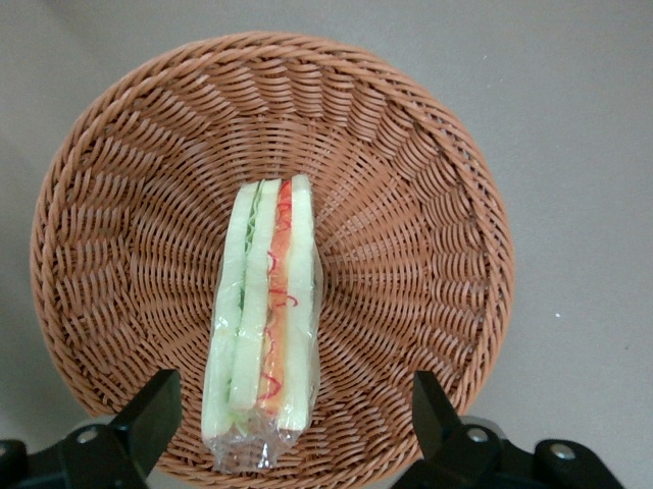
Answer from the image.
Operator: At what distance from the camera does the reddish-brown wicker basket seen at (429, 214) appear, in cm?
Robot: 26.9
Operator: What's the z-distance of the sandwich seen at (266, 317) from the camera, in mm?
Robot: 196
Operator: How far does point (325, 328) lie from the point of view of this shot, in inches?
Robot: 11.2
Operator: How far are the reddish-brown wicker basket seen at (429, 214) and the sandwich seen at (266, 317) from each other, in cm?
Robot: 13.6
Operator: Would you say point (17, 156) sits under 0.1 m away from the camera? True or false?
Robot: false
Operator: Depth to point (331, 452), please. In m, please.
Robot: 0.273
